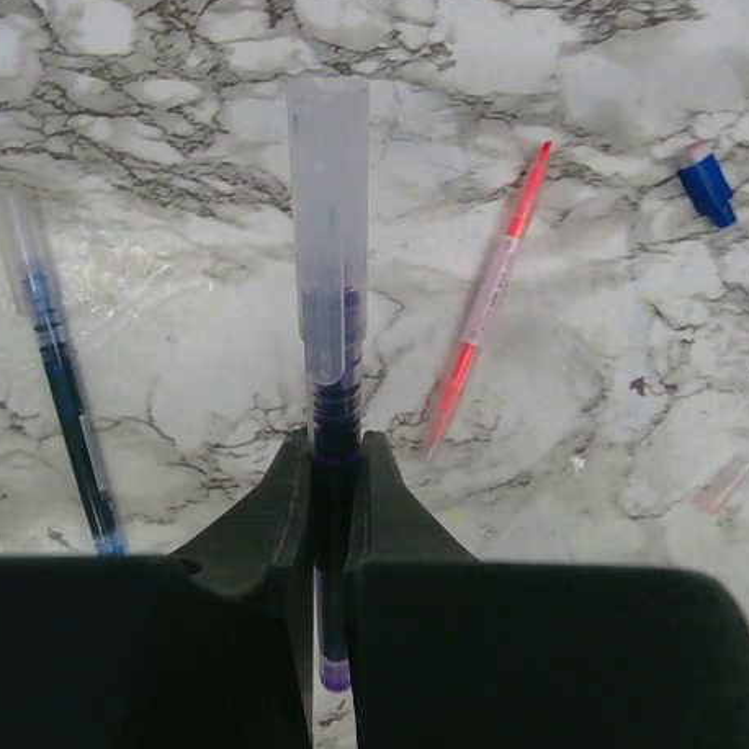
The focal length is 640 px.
(1) length the blue cap at pixel (702, 177) please
Options: 81 millimetres | 40 millimetres | 20 millimetres
Solution: 40 millimetres
(2) distance from camera to the pen at pixel (491, 287)?
Options: 266 millimetres | 561 millimetres | 1183 millimetres | 126 millimetres
Solution: 266 millimetres
(3) How far apart, point to point, are the pen at pixel (491, 287) and the blue cap at pixel (702, 177)?
Options: 111 millimetres | 55 millimetres
Solution: 111 millimetres
